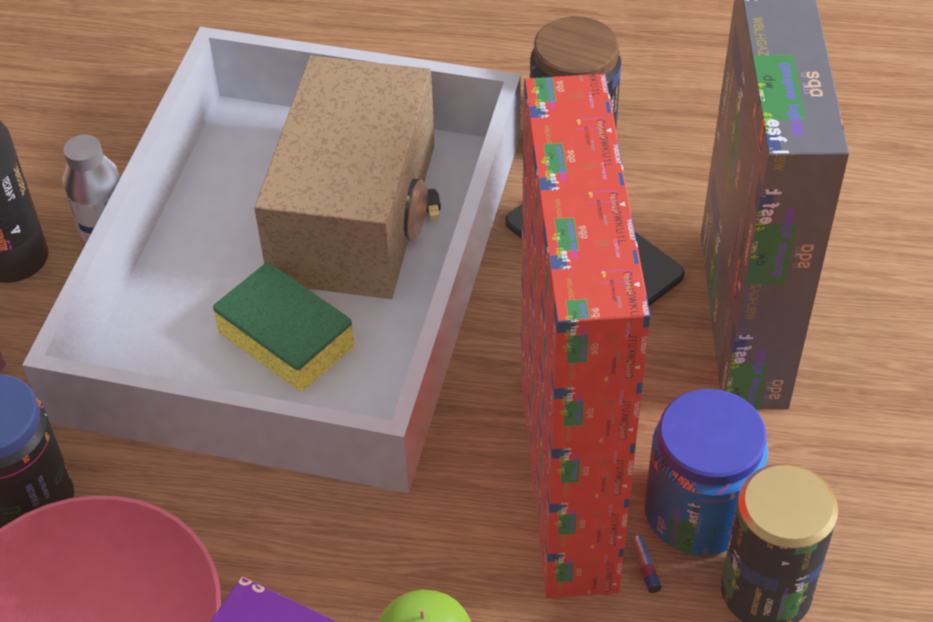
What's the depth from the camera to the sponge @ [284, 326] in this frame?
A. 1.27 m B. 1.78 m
A
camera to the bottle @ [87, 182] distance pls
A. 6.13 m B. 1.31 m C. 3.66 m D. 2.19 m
B
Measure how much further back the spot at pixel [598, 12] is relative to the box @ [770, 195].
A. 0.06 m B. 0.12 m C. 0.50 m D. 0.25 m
C
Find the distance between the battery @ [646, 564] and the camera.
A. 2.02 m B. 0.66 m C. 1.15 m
C
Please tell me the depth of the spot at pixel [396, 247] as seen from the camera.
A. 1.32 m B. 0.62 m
A
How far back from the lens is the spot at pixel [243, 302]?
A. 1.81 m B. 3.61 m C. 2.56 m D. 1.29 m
D
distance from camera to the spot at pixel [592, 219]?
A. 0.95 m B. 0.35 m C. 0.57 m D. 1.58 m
A
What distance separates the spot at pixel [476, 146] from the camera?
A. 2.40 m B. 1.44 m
B
